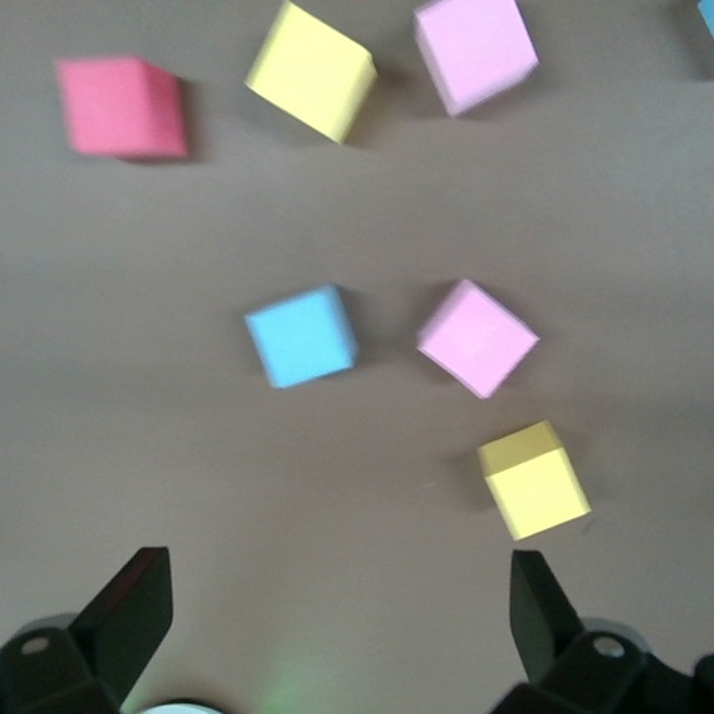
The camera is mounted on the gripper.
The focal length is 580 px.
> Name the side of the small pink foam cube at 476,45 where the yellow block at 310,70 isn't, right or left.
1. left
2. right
2. right
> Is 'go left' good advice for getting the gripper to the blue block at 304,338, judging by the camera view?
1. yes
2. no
1. yes
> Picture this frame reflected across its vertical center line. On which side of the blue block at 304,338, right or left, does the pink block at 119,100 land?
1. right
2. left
1. right
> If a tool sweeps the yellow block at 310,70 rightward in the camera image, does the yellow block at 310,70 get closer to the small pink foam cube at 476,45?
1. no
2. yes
2. yes
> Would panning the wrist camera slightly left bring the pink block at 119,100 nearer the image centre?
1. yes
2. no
1. yes
